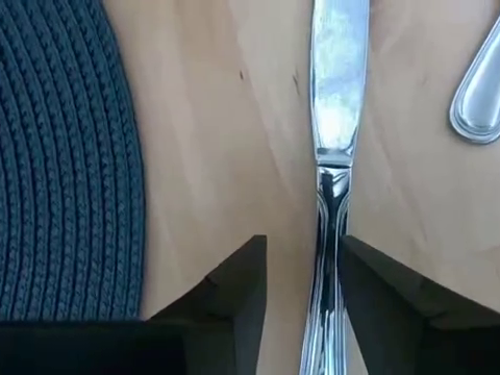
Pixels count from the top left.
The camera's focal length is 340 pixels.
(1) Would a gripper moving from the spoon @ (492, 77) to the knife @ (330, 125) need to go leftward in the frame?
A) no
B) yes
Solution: B
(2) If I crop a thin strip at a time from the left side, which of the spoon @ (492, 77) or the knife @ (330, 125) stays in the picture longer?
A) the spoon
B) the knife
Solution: A
